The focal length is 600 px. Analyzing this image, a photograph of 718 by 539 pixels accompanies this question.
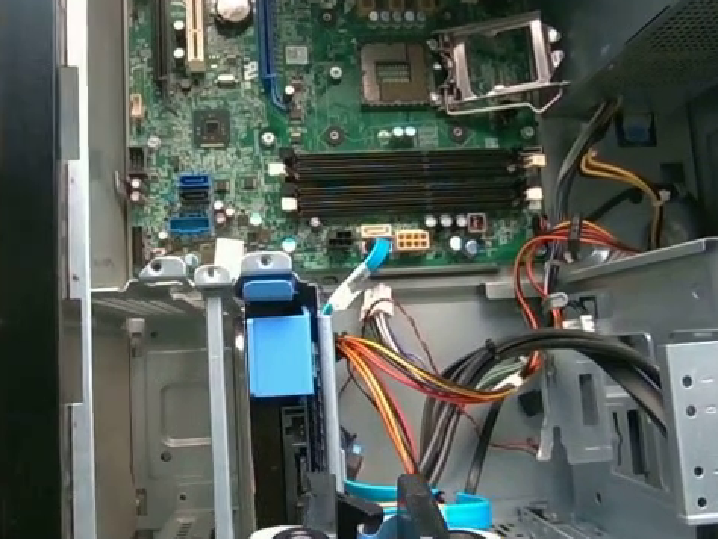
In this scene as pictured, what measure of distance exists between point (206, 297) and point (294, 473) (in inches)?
2.60

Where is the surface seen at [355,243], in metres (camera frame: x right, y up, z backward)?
(-0.003, 0.015, -0.348)

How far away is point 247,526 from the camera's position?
0.644 ft

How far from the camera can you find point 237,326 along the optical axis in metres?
0.208

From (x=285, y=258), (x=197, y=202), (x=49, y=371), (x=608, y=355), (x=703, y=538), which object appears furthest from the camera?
(x=197, y=202)

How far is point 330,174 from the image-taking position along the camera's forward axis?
0.346 meters

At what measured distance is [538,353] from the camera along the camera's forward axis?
0.325 metres

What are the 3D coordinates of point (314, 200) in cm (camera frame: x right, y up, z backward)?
(-2.6, 3.9, -34.3)

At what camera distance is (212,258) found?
336 mm

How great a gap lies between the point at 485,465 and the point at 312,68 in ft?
0.846

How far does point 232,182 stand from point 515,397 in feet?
0.696

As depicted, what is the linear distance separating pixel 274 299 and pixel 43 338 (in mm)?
72

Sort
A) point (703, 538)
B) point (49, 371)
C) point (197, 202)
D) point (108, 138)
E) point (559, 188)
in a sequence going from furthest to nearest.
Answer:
point (559, 188)
point (197, 202)
point (108, 138)
point (703, 538)
point (49, 371)

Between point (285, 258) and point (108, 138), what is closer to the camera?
point (285, 258)

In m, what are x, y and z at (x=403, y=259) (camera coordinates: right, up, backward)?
(0.026, 0.006, -0.354)

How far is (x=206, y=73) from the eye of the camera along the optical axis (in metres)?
0.351

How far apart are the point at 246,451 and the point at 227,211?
168 millimetres

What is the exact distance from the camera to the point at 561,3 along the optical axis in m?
0.352

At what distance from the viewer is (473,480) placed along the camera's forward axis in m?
0.344

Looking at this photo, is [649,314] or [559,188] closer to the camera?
[649,314]

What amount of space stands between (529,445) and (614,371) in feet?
0.359

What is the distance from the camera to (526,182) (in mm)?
349

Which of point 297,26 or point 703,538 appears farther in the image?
point 297,26
